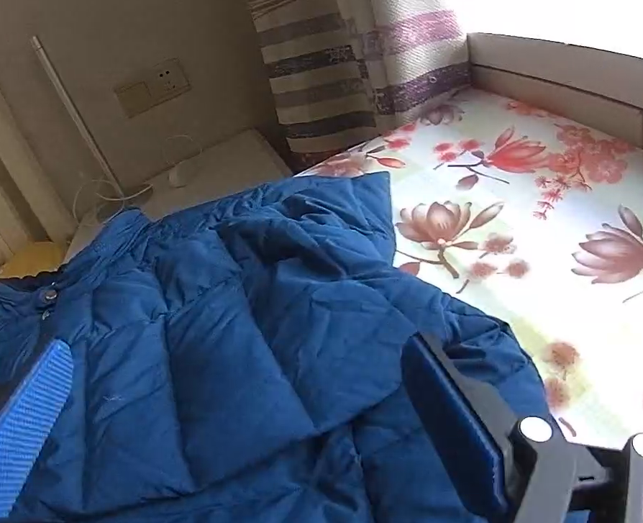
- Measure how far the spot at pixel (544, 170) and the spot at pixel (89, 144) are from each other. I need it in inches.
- 40.2 in
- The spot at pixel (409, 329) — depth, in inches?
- 6.8 in
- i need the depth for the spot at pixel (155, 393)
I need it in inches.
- 7.7 in
